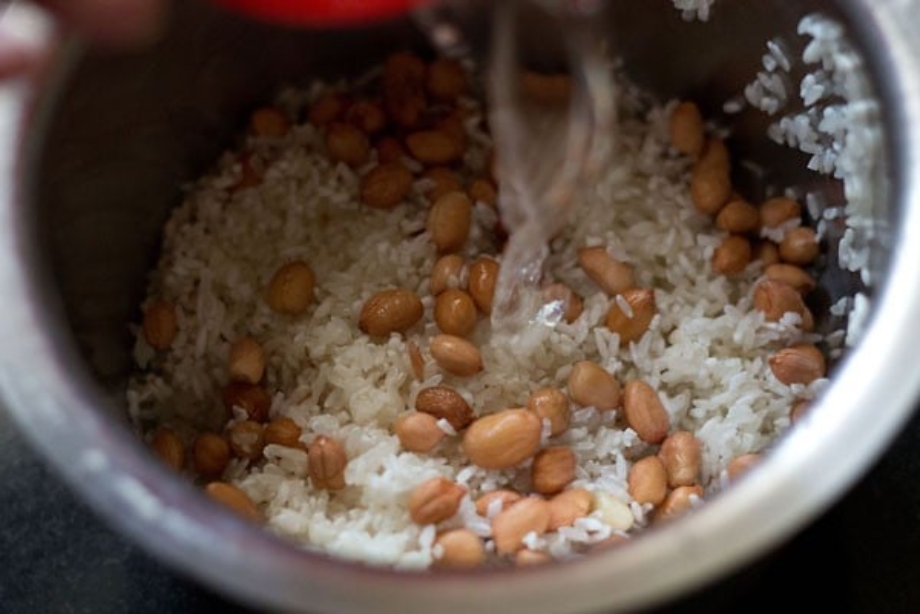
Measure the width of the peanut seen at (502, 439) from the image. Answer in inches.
0.4
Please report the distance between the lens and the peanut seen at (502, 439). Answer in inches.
13.9
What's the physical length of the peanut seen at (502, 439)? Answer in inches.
0.6
